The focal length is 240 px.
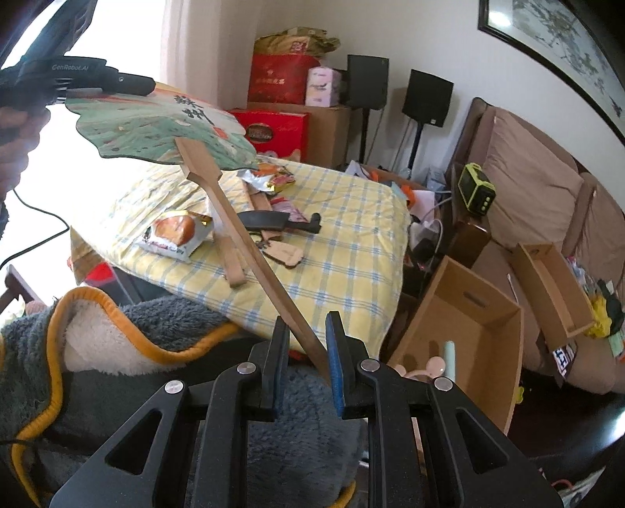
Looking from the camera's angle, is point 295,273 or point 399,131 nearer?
point 295,273

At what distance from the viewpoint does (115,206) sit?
0.36 m

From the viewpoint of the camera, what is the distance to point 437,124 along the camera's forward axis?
2.571 feet

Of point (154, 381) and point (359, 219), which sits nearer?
point (154, 381)

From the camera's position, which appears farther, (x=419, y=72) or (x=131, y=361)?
(x=419, y=72)

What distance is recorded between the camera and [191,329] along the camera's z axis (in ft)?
0.63

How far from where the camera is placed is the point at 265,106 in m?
0.77

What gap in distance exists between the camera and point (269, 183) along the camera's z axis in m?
0.35

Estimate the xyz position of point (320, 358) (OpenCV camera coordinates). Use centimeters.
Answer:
(0.7, 4.9, 11.2)

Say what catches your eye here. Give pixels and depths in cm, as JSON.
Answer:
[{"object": "open cardboard box", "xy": [469, 324], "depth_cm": 46.2}, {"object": "black knife", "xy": [278, 222], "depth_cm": 30.9}, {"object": "wooden stick", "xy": [231, 261], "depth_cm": 26.5}, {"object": "grey blanket", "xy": [118, 351], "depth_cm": 13.4}, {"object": "wooden tag", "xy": [285, 254], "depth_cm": 28.5}, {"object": "long wooden handle", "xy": [249, 245], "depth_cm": 12.4}]

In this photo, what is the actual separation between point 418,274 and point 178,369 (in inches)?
23.28

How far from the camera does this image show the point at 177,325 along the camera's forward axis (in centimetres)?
18.9

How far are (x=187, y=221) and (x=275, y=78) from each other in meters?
0.77

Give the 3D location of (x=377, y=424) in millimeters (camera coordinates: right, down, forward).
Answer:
(19, 45, 53)

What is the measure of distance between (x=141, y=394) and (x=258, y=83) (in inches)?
38.99

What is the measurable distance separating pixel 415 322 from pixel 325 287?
0.18 meters

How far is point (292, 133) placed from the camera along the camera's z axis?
742 millimetres

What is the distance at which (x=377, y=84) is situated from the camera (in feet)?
2.28
